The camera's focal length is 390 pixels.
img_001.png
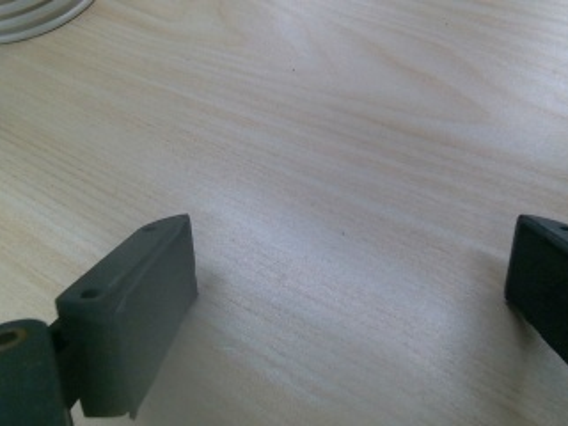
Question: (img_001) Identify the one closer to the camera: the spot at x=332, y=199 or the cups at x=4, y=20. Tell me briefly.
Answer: the spot at x=332, y=199

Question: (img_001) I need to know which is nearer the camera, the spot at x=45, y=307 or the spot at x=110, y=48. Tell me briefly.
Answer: The spot at x=45, y=307 is nearer.

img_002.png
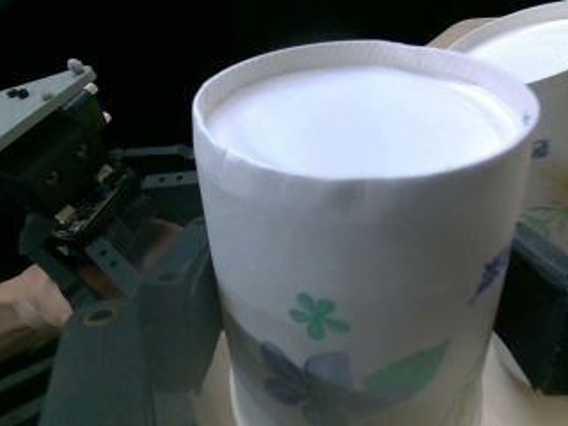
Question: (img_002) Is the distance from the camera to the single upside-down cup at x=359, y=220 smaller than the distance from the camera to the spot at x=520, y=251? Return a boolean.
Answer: true

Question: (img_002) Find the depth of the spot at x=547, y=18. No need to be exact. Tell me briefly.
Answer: It's 5 in away.

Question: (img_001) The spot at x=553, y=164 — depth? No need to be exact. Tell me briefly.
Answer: That's 4 in.

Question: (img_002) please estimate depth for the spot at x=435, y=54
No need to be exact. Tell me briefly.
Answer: It's 3 in away.

